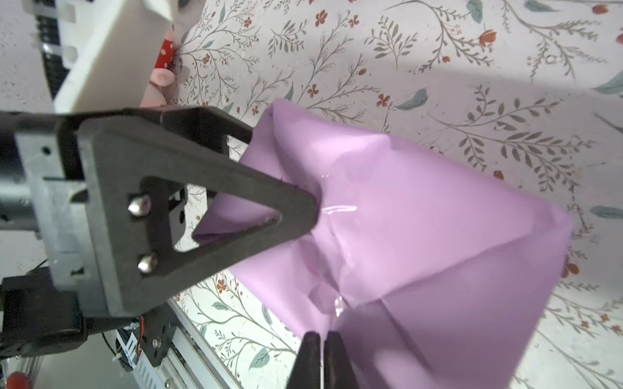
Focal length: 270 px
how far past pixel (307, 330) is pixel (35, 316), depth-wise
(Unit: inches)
7
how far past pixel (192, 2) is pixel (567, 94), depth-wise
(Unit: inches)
2
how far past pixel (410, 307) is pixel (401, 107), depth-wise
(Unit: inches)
6
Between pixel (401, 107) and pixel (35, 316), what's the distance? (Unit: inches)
16
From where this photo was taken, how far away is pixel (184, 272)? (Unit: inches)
4
